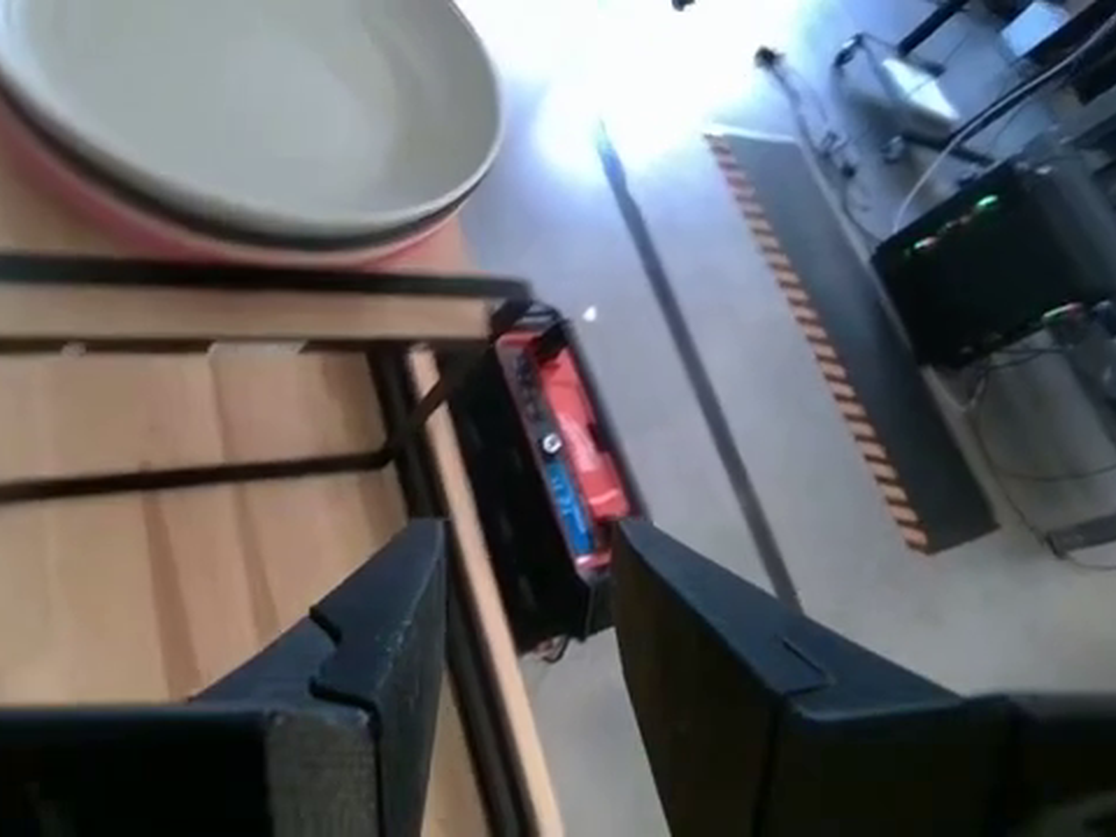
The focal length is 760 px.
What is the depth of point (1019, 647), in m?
2.11
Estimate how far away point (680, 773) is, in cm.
8.1
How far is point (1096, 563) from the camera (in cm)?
245.9
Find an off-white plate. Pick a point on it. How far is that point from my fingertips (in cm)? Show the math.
Where the fingertips would meet: at (537, 549), depth ≈ 10.9 cm
Off-white plate: at (296, 115), depth ≈ 28.6 cm
Ahead = object depth - fingertip depth = 28.6 - 10.9 = 17.7 cm
Right of the fingertips ≈ -7.4 cm
Down from the fingertips ≈ -13.4 cm
Straight-line distance = √(ahead² + right² + down²) = √(17.7² + (-7.4)² + (-13.4)²) = 23.4 cm
